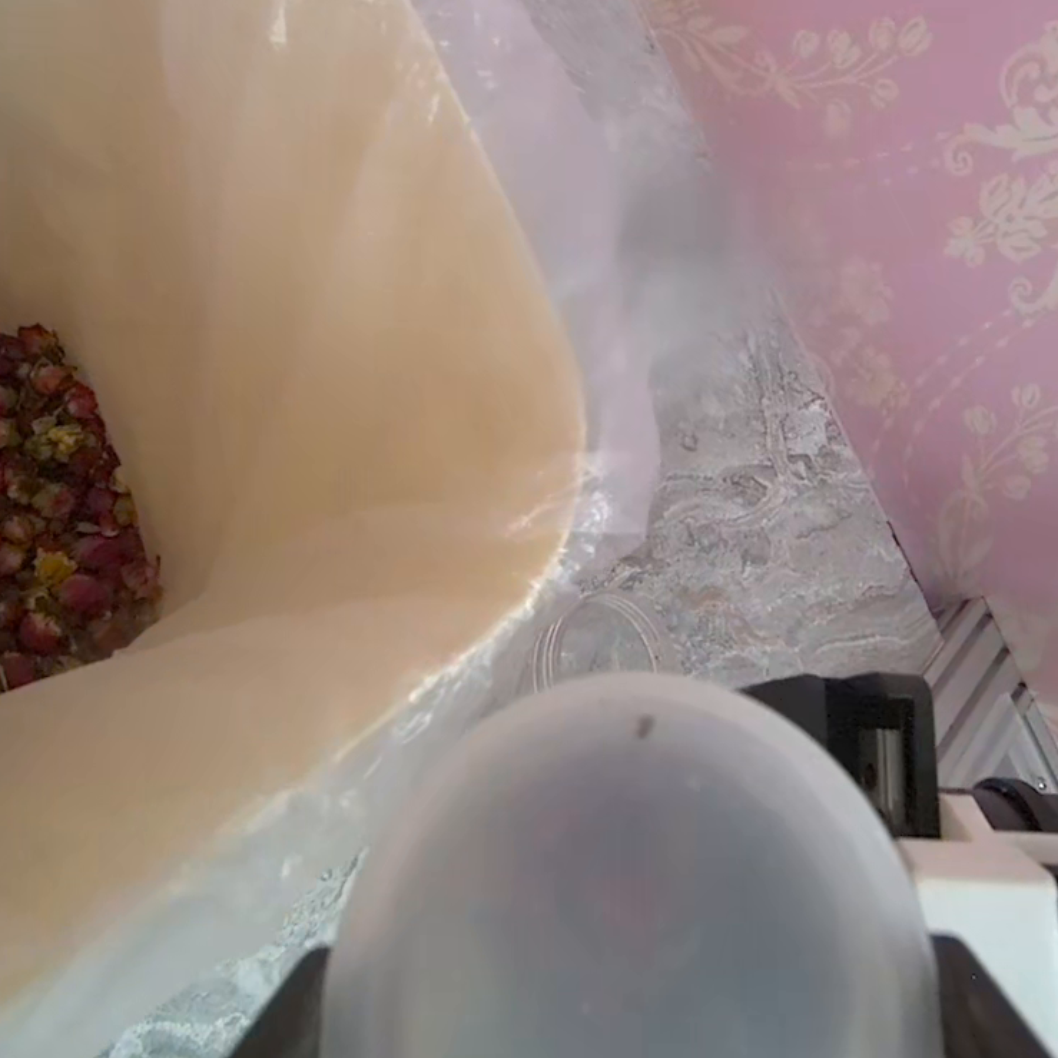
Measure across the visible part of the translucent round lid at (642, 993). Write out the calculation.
Actual size: about 5.2 cm
Edge pixels: (325, 993), (934, 993)
Size in the image = 934 - 325 = 609 px
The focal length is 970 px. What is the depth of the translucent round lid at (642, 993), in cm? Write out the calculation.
Distance = focal length * actual size / size in the image = 970 * 5.2 / 609 = 8.3 cm
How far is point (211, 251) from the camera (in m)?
0.235
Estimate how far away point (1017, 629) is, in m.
0.763
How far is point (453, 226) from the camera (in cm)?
20.6
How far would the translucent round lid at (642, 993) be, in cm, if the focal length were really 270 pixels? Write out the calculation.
Distance = focal length * actual size / size in the image = 270 * 5.2 / 609 = 2.3 cm
